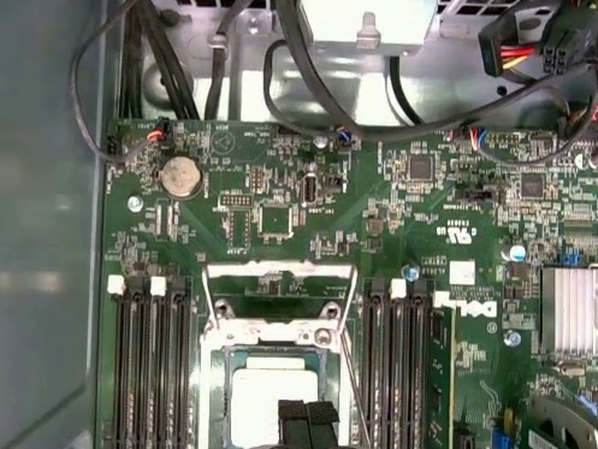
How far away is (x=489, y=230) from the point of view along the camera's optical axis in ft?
0.822

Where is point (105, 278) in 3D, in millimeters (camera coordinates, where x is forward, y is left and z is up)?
(238, 99, -28)

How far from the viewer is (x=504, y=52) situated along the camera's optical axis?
214mm

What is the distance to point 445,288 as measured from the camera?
248 mm

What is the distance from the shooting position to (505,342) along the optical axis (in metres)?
0.248

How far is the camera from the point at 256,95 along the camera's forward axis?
26.0 centimetres

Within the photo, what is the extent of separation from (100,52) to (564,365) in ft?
0.923

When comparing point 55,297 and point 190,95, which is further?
point 190,95

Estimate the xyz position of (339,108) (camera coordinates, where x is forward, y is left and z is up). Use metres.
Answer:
(0.205, -0.017, 0.049)

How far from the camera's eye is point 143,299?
229mm

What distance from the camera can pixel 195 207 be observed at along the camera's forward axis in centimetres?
24.2

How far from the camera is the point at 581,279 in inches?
9.60

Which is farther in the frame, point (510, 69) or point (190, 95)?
point (190, 95)

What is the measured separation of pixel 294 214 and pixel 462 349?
0.110 meters

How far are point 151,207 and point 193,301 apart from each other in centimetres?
5.3

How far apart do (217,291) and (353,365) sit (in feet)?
0.256
